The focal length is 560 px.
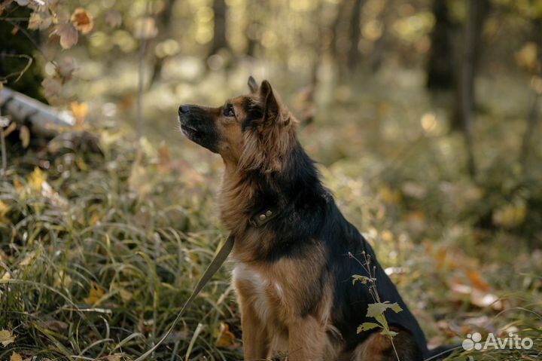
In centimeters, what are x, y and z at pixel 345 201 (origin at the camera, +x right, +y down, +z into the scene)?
(81, 23, 607)

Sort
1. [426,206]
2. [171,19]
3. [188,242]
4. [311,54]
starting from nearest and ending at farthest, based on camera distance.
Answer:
[188,242] < [426,206] < [171,19] < [311,54]

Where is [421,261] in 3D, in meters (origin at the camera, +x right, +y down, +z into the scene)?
(1.49, 0.80, 5.59)

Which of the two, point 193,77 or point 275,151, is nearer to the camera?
point 275,151

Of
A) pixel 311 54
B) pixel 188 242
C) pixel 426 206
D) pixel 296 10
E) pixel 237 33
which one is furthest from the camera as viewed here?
pixel 237 33

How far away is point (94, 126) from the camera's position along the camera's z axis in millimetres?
5797

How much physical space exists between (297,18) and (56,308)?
23779 millimetres

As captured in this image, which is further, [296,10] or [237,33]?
[237,33]

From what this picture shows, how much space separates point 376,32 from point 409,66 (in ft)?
27.5

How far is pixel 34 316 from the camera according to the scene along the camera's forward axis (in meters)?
3.39

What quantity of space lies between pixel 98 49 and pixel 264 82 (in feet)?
36.0

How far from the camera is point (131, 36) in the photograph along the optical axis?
12.5 m

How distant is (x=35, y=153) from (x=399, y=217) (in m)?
4.57

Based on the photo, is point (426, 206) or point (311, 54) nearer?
point (426, 206)

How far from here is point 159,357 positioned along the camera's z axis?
3598 millimetres

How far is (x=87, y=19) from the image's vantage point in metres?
3.48

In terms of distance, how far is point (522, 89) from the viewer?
68.5 feet

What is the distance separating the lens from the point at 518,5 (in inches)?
476

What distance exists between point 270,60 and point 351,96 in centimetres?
1140

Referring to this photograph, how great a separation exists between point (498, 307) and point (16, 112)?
4.85 meters

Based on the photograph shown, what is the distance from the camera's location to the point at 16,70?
5453 millimetres

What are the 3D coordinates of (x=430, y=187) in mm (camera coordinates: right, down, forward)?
(2357, 100, 8305)

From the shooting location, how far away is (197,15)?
2422 cm
